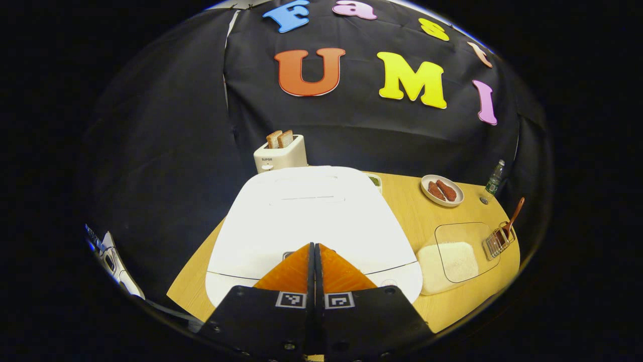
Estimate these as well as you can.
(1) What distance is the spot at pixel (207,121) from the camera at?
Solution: 20.9 in.
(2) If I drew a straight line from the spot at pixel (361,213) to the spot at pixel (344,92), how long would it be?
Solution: Roughly 24.5 in in a straight line.
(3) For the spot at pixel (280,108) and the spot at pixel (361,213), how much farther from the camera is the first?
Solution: Roughly 17.6 in.
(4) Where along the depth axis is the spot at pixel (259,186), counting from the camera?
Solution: Maybe 9.8 in.
